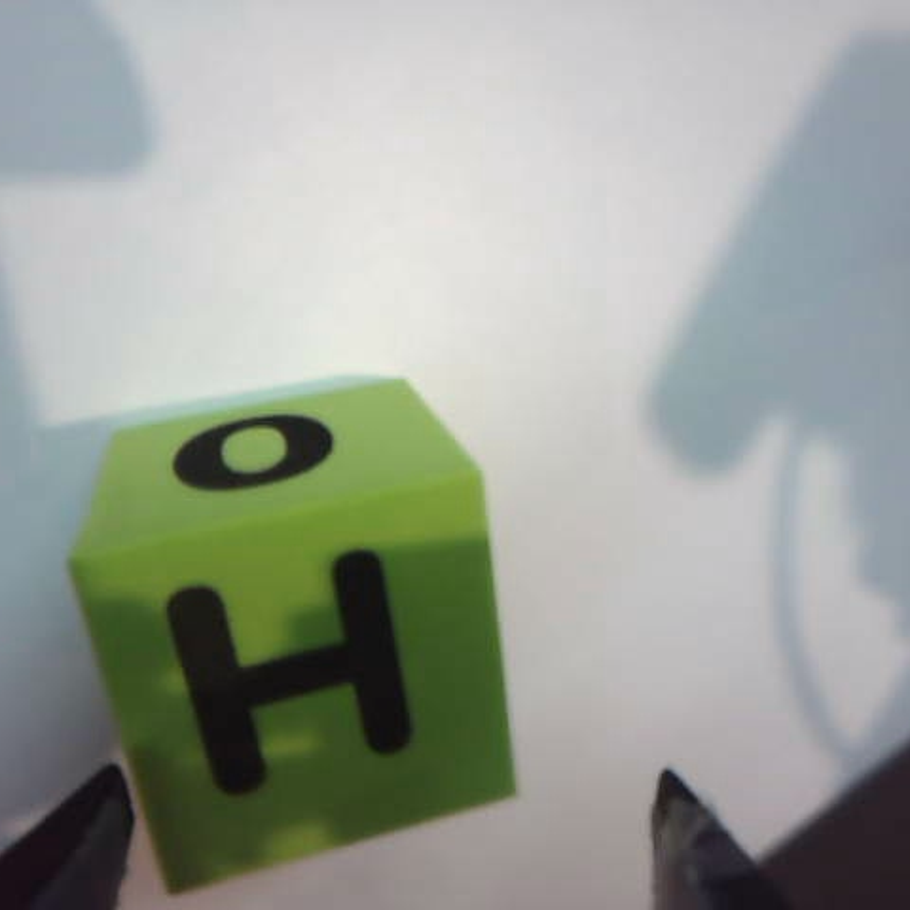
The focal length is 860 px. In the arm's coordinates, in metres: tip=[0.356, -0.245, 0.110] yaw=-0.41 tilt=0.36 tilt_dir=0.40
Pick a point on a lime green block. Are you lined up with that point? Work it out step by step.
Lime green block: pixel (254, 545)
Where the gripper would land: (361, 700)
Gap right in the image ≈ -0.012 m
Gap up in the image ≈ 0.023 m
Image right, in the arm's axes = (cos(yaw), sin(yaw)) = (cos(-0.41), sin(-0.41)) = (0.917, -0.399)
Image up, in the arm's axes = (-sin(yaw), cos(yaw)) = (0.399, 0.917)
Move = gap right × image right + gap up × image up = -0.012 × (0.917, -0.399) + 0.023 × (0.399, 0.917) = (-0.002, 0.026) m
Target = tip + move = (0.356, -0.245) + (-0.002, 0.026) = (0.354, -0.219) m
Distance to move = √((-0.002)² + 0.026²) = 0.026 m
Lined up (within 0.02 m)? 0.026 ≥ 0.02, so no
